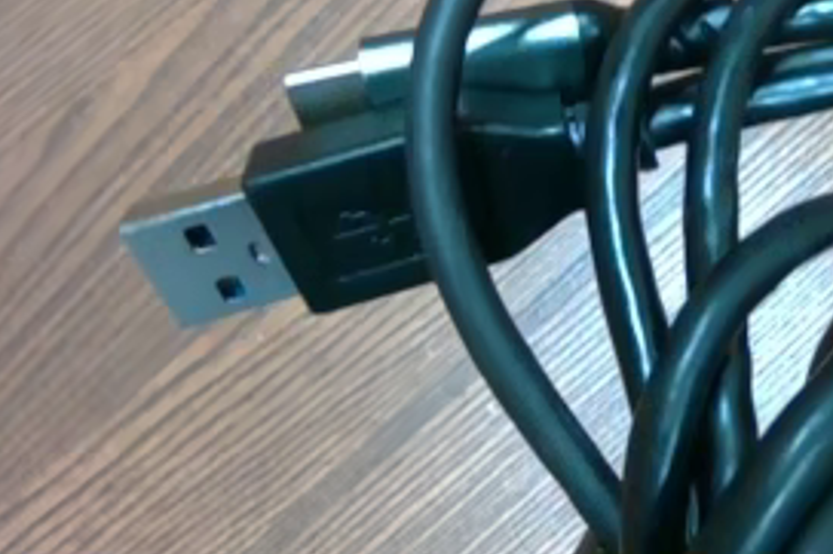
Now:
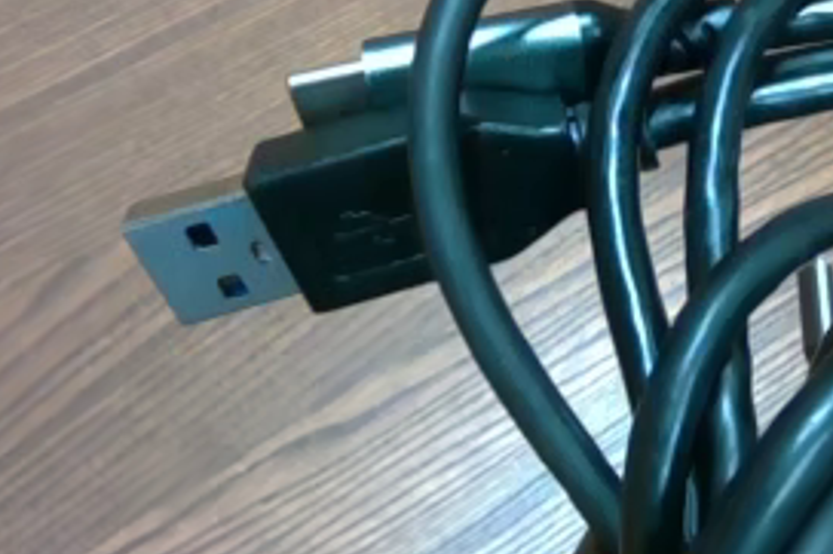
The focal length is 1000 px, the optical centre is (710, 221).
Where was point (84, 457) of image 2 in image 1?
[124, 294]
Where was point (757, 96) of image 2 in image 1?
on the gripper
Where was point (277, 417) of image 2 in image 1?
hidden
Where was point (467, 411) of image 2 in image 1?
hidden
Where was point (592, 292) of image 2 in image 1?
hidden
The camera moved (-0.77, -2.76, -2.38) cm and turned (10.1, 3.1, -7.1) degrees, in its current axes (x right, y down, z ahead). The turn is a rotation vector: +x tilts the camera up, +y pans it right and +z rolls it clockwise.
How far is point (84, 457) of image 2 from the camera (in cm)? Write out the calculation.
In image 1: (124, 294)
Lens distortion: small
Without the rotation = (124, 294) rotated by (-10.1, -3.1, 7.1) degrees = (18, 399)
Parallax in x = 18 - 84 = -66 px
Pixels from centre = 18 - 710 = -692 px
Depth = (focal length * move right - pixels from centre * move ahead) / parallax = (1000 * (-0.77) - (-692) * (-2.38)) / (-66) = (-770 - 1646.96) / (-66) = -2416.96 / (-66) = 36.6 cm
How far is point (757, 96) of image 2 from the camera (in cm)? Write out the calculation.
In image 1: it moves with the camera, so can't triangulate
Depth ~ 9.9 cm
